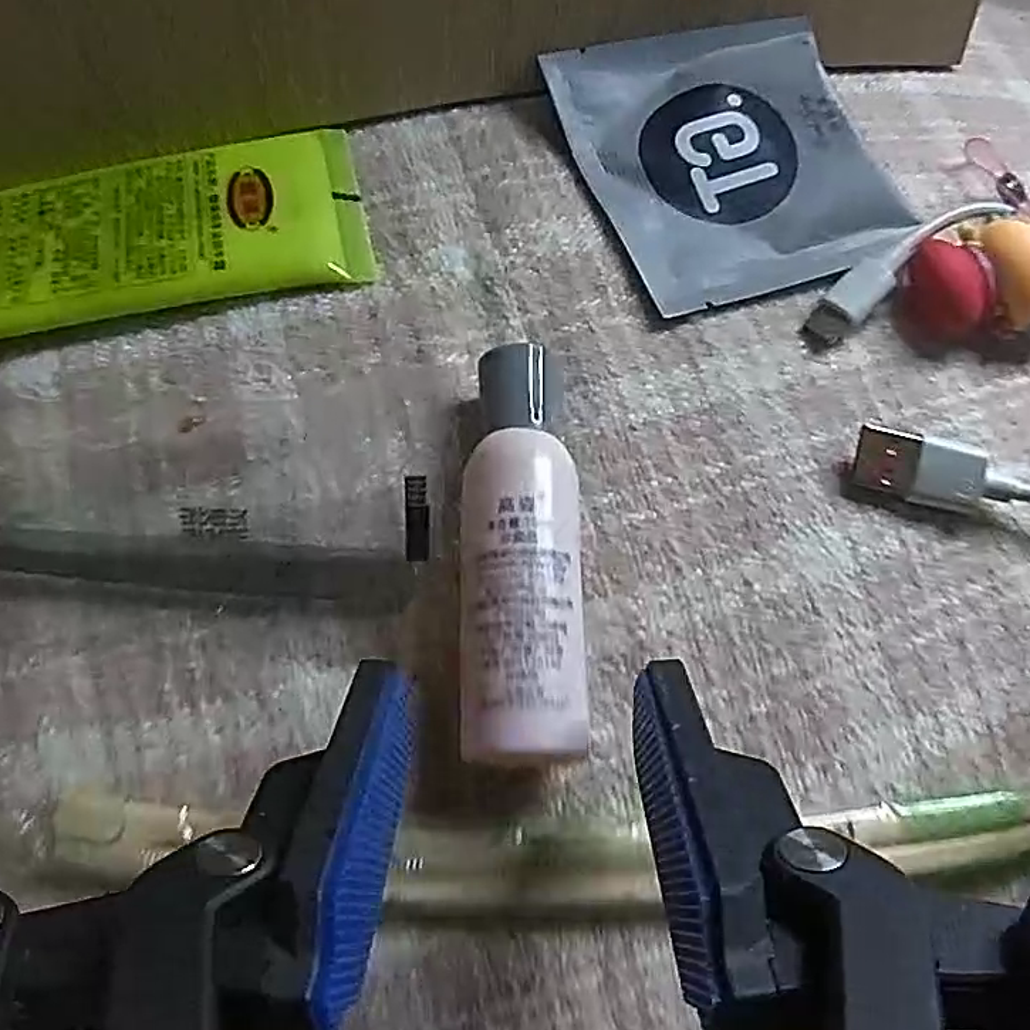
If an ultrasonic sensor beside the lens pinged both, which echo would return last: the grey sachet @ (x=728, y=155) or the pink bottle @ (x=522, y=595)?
The grey sachet
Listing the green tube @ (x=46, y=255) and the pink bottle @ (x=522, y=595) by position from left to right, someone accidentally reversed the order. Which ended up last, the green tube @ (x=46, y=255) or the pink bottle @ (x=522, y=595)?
The green tube
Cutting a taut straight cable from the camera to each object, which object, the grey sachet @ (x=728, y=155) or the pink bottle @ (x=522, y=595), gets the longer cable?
The grey sachet
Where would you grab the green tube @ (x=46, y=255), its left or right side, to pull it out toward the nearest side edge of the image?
Left
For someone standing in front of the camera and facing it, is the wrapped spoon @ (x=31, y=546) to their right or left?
Right
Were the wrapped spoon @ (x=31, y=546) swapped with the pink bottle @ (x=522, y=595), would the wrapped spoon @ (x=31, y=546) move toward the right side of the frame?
Yes
